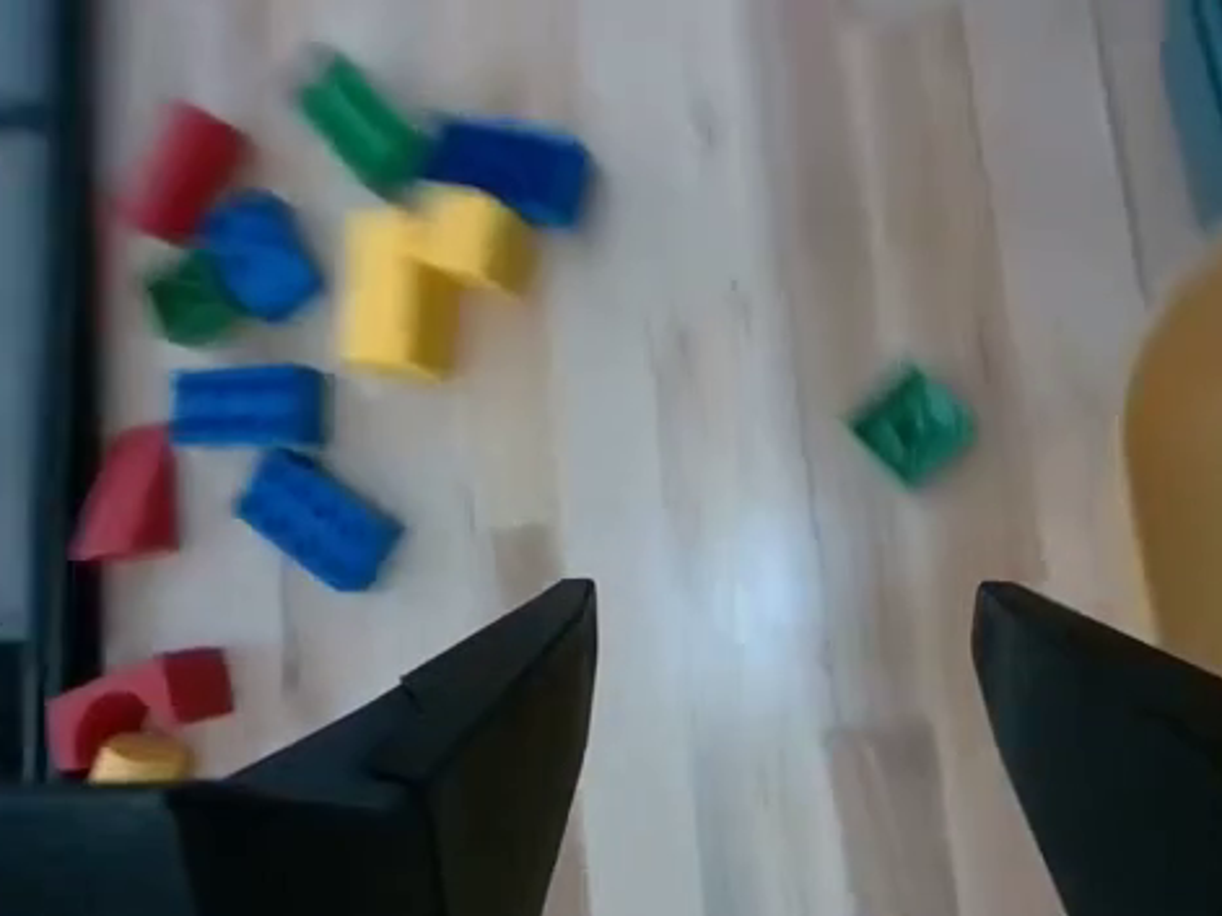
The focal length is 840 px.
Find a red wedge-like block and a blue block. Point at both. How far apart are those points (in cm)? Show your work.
Red wedge-like block: pixel (128, 517), depth ≈ 35.3 cm
Blue block: pixel (302, 509), depth ≈ 33.2 cm
Gap across the image ≈ 8.5 cm
Depth gap = 35.3 - 33.2 = 2.1 cm
Total distance = sqrt(gap across the image^2 + depth gap^2) = sqrt(8.5^2 + 2.1^2) = 8.8 cm
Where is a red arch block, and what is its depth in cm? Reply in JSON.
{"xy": [169, 691], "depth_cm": 32.8}
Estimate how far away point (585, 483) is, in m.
0.324
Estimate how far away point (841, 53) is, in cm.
31.7
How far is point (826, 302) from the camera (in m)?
0.309
